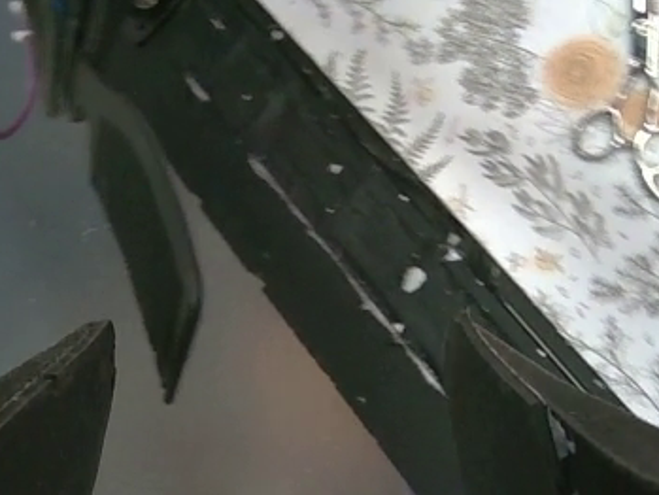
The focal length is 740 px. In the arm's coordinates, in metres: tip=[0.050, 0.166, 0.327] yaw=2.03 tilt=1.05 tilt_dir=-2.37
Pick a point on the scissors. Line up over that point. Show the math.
Scissors: pixel (656, 146)
Going straight down, the gripper lands at: (547, 322)
Gap right in the image ≈ 0.061 m
Gap up in the image ≈ 0.096 m
Image right, in the arm's axes = (cos(yaw), sin(yaw)) = (cos(2.03), sin(2.03)) = (-0.443, 0.896)
Image up, in the arm's axes = (-sin(yaw), cos(yaw)) = (-0.896, -0.443)
Move = gap right × image right + gap up × image up = 0.061 × (-0.443, 0.896) + 0.096 × (-0.896, -0.443) = (-0.113, 0.012) m
New position = tip + move = (0.050, 0.166) + (-0.113, 0.012) = (-0.063, 0.178) m
Length of the move = √((-0.113)² + 0.012²) = 0.114 m
Lined up to begin with (within 0.02 m)? 0.114 ≥ 0.02, so no
